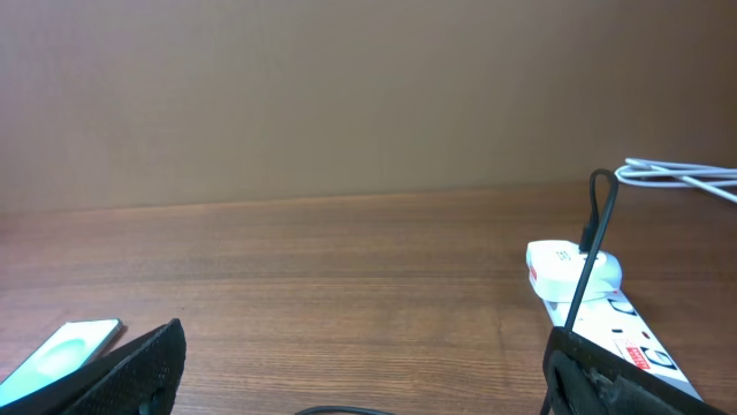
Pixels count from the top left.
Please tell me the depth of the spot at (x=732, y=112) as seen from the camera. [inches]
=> 20.5 in.
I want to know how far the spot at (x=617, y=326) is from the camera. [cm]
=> 29.1 cm.
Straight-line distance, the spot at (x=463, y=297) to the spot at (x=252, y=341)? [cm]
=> 21.1 cm.
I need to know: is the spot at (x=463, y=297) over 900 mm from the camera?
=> Nope.
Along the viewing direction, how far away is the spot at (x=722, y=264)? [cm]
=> 37.8 cm.
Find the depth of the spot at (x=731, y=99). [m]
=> 0.514 m.
